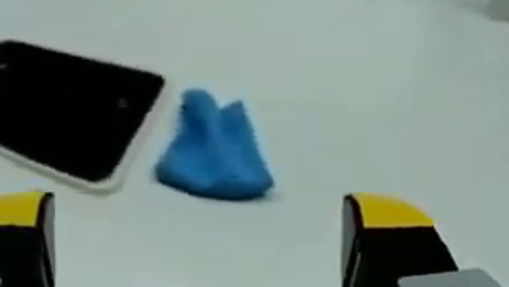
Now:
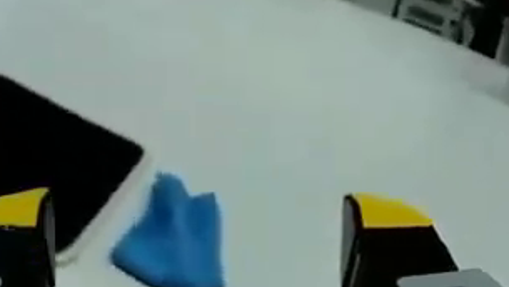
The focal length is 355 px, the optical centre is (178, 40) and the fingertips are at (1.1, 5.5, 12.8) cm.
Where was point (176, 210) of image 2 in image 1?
[209, 120]
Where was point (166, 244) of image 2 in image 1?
[206, 153]
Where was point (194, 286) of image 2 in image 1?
[241, 188]
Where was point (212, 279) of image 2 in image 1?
[258, 179]
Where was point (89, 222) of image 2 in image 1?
[124, 152]
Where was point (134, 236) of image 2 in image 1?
[174, 149]
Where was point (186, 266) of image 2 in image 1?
[228, 170]
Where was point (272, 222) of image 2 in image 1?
[301, 125]
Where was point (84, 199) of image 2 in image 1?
[114, 133]
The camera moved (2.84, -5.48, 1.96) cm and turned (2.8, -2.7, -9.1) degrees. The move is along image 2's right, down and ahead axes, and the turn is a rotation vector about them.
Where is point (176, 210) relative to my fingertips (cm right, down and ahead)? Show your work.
Match in image 1: (209, 120)
Lens distortion: too large to triangulate
Estimated depth ≈ 26.3 cm
Right of the camera ≈ -0.2 cm
Down from the camera ≈ 13.7 cm
From the fingertips = (right, down, depth) − fingertips = (-0.2, 13.7, 26.3) − (1.1, 5.5, 12.8) = (-1.3, 8.2, 13.5) cm
Between the fingers? no
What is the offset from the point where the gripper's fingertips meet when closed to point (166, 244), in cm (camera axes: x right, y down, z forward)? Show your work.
Match in image 1: (206, 153)
Lens distortion: too large to triangulate
Estimated depth ≈ 24.1 cm
Right of the camera ≈ -1.0 cm
Down from the camera ≈ 15.7 cm
From the fingertips = (right, down, depth) − fingertips = (-1.0, 15.7, 24.1) − (1.1, 5.5, 12.8) = (-2.1, 10.2, 11.3) cm
Between the fingers? no
